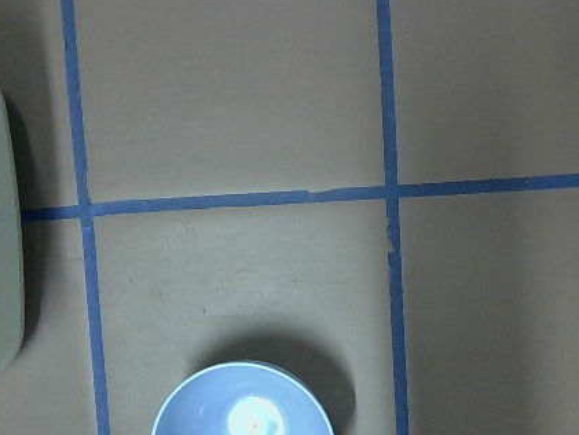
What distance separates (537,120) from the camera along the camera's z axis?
0.460 m

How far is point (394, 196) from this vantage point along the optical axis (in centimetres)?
47.6

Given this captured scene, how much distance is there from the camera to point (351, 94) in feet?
1.547

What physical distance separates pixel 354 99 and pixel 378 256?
119mm

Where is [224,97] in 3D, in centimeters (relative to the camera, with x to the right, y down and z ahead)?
(-4.8, -9.0, 48.1)

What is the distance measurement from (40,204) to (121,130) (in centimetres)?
8.7

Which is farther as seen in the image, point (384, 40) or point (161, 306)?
point (161, 306)

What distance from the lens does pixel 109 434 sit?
1.702 ft

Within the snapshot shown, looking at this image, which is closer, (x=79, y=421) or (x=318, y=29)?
(x=318, y=29)

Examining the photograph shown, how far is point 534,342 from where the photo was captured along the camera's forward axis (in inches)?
18.74

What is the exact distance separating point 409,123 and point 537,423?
0.826ft

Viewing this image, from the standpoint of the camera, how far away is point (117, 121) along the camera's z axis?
0.491m

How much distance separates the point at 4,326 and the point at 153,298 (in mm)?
108

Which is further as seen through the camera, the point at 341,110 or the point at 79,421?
the point at 79,421

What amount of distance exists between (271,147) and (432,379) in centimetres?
21.7

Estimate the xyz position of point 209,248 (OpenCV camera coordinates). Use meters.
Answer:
(-0.061, 0.024, 0.494)

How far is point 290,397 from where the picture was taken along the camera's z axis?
491 mm

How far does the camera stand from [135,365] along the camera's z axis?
0.511m

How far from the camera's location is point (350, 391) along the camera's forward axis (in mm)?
496

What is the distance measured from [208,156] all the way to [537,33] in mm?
258

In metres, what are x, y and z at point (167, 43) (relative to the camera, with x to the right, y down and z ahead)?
(-0.091, -0.130, 0.481)
